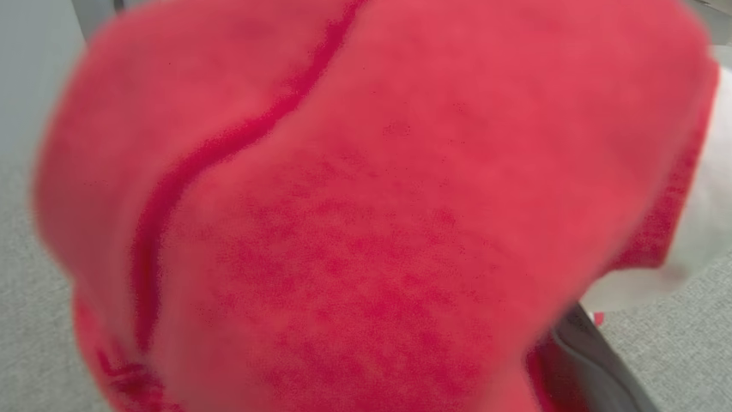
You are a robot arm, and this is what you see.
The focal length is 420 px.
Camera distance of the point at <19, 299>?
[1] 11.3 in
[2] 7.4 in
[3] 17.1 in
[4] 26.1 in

[2]

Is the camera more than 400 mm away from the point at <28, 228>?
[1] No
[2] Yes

[1]

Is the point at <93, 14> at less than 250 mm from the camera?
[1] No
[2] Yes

[1]

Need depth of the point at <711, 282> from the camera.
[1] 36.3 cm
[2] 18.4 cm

[2]

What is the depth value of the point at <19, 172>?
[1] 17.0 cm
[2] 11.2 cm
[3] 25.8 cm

[3]

